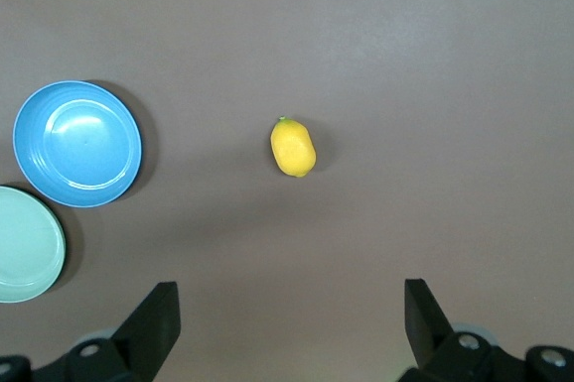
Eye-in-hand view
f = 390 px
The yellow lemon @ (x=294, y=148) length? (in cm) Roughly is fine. 9 cm
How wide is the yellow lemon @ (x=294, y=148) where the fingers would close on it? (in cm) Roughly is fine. 6 cm
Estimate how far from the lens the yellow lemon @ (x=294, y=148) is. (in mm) 543 mm
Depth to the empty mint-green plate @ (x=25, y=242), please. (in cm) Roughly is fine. 62 cm
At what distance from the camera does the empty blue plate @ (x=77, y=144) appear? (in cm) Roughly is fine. 60 cm
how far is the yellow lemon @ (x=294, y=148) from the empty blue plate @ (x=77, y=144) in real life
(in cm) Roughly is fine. 35 cm
